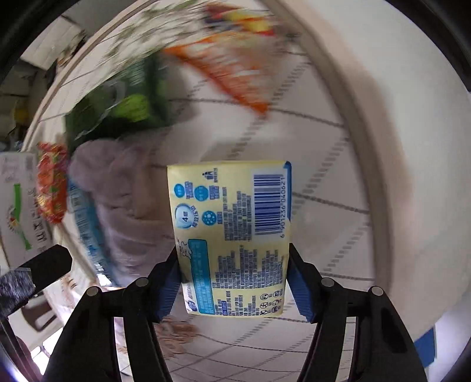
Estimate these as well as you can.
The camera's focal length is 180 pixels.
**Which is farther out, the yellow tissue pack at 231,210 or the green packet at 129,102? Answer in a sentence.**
Measured from the camera, the farther of the yellow tissue pack at 231,210 and the green packet at 129,102 is the green packet.

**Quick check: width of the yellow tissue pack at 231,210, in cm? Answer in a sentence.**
For the yellow tissue pack at 231,210, the width is 5.8 cm.

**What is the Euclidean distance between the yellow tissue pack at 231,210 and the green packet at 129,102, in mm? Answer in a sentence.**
The distance from the yellow tissue pack at 231,210 to the green packet at 129,102 is 125 mm.

